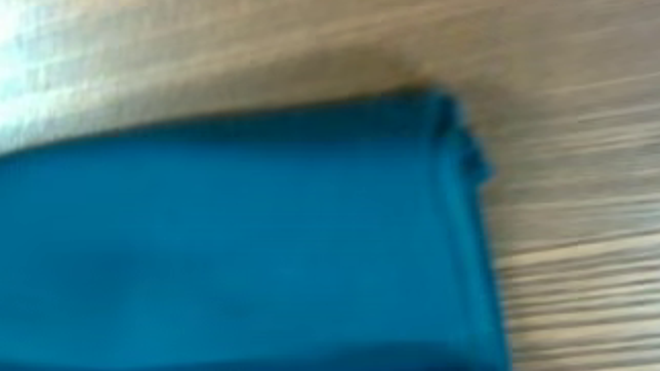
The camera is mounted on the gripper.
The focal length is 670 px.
1. Compute the norm of the vector from the point at (240, 64) to the point at (58, 290).
(A) 29 cm
(B) 12 cm
(C) 45 cm
(D) 19 cm
B
2. Can you tell how far the point at (240, 64) is from the camera?
(A) 48 cm
(B) 203 cm
(C) 23 cm
(D) 99 cm
C
3. What is the distance between the point at (152, 160) and the point at (154, 363), measured point to point?
(A) 4 cm
(B) 9 cm
B
4. Let me know the depth of the point at (58, 290).
(A) 16 cm
(B) 26 cm
B
5. 50 cm — is the point at (35, 361) closer than that to the camera?
(A) No
(B) Yes
B
6. Guess how far the point at (152, 160) is from the lens.
(A) 65 cm
(B) 24 cm
(C) 40 cm
B
7. How much distance separates the camera from the point at (372, 267)?
(A) 25 cm
(B) 35 cm
A
8. What distance separates the point at (19, 230) from the camera?
(A) 26 cm
(B) 13 cm
A
